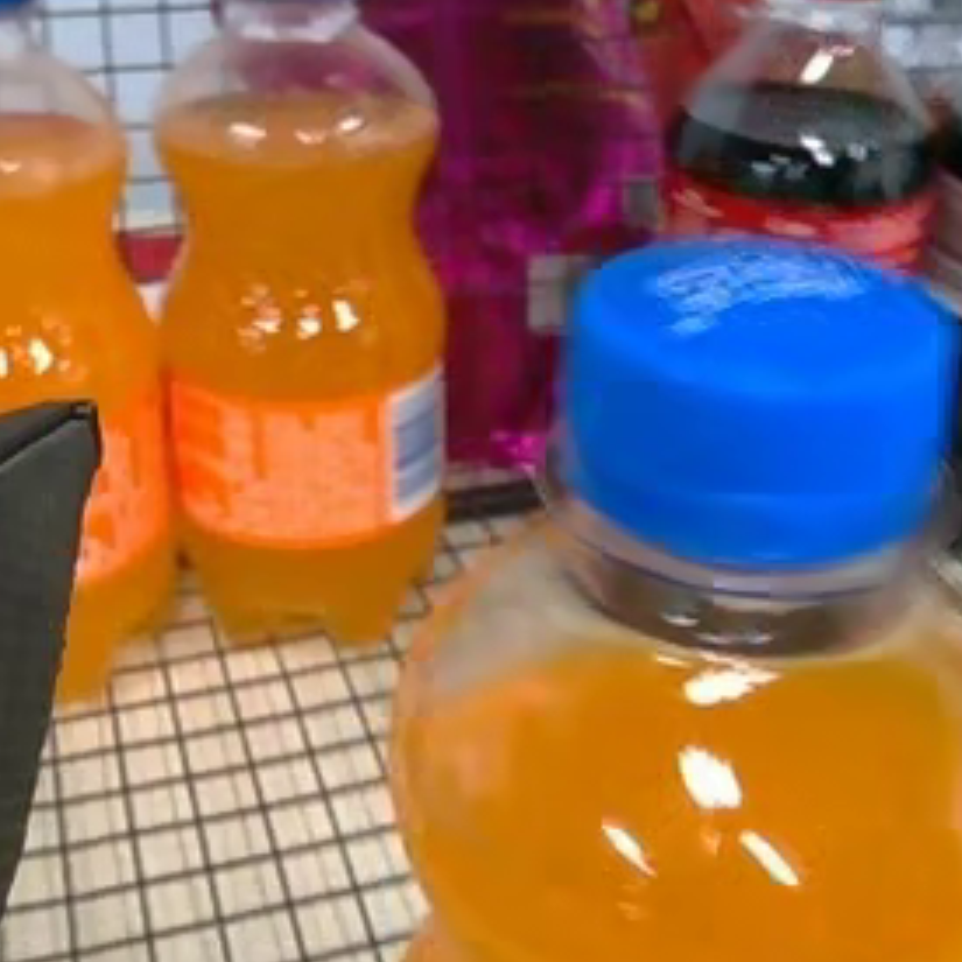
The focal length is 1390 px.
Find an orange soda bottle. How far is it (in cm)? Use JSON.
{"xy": [299, 117], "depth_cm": 27.2}
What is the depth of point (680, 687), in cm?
10.5
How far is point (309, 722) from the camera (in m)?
0.295
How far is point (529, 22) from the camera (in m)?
0.371
